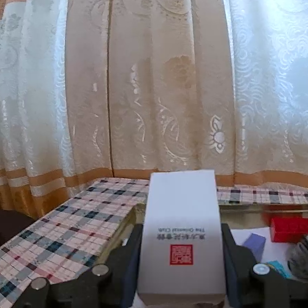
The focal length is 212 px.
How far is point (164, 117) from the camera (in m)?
0.461
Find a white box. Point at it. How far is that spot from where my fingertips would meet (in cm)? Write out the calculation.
Where the fingertips would meet: pixel (180, 231), depth ≈ 13.1 cm
White box: pixel (181, 237), depth ≈ 10.1 cm
Forward = object depth − fingertip depth = 10.1 − 13.1 = -3.0 cm
Right of the fingertips ≈ 0.1 cm
Down from the fingertips ≈ -0.5 cm
Straight-line distance = √(forward² + right² + down²) = √((-3.0)² + 0.1² + (-0.5)²) = 3.0 cm
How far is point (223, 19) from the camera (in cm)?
33.6
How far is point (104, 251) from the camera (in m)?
0.206
